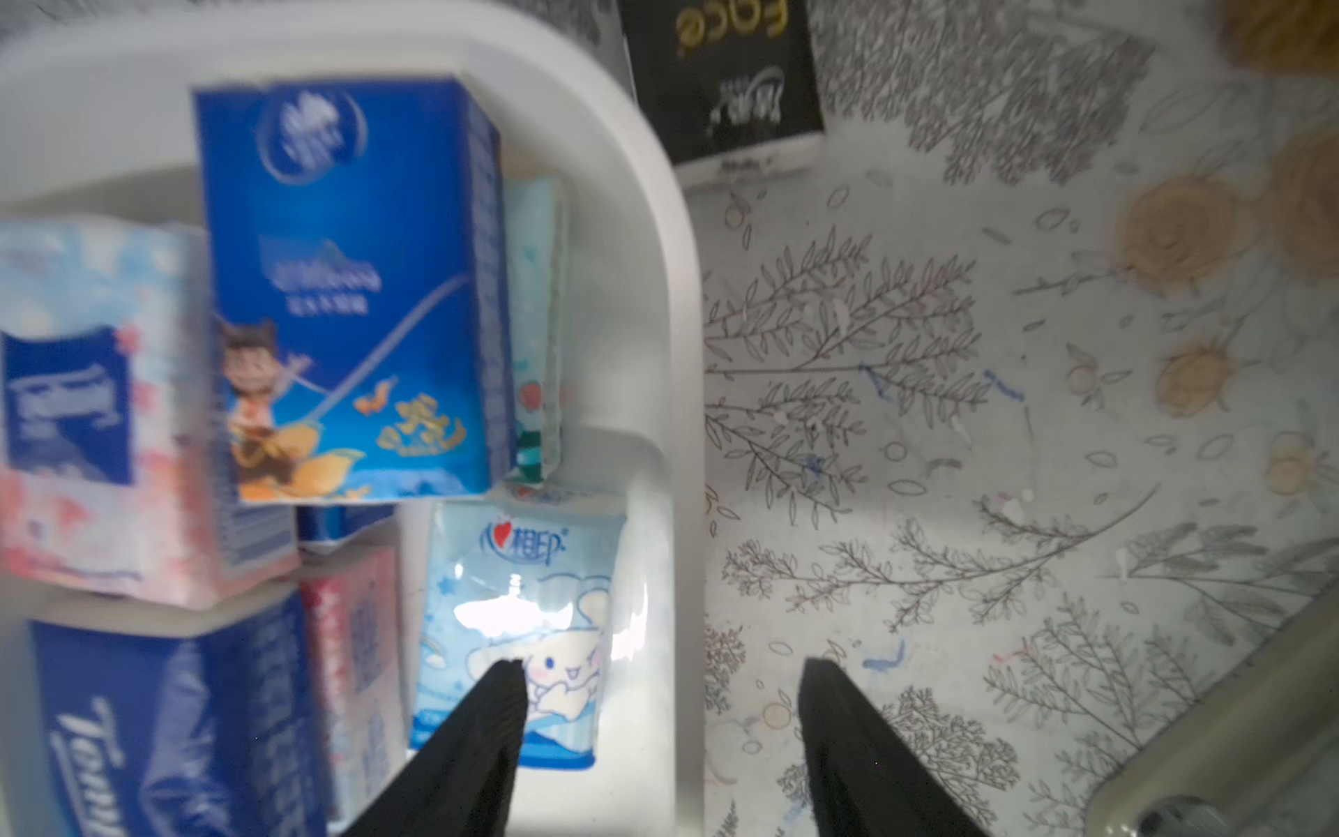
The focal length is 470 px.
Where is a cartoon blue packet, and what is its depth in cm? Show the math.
Pixel: (523, 550)
Endpoints: (424, 611), (605, 634)
Size in the image = √((605 − 424)² + (634 − 611)²) = 182 px
True size ≈ 4.9 cm
Depth = focal length × true size / size in the image = 470 × 4.9 / 182 = 12.7 cm
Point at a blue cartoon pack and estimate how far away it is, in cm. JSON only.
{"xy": [351, 169], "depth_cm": 8.5}
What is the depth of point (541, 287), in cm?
12.3
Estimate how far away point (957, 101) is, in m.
0.131
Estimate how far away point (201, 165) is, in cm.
8.7
